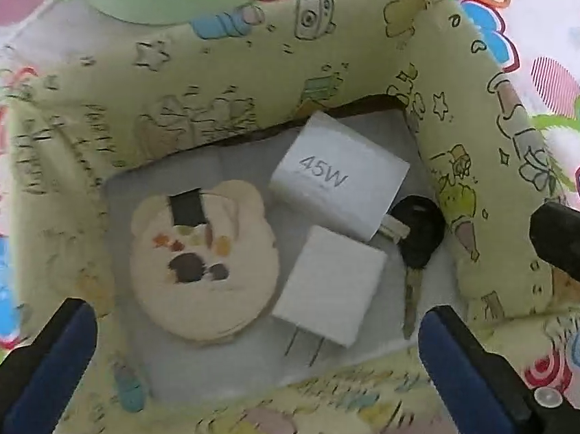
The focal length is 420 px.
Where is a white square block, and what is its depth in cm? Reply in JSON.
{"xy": [328, 291], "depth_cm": 18.1}
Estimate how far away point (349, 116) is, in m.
0.238
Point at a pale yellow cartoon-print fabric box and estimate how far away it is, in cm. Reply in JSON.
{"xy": [138, 102], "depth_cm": 17.0}
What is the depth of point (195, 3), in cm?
27.6
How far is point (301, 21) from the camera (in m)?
0.159
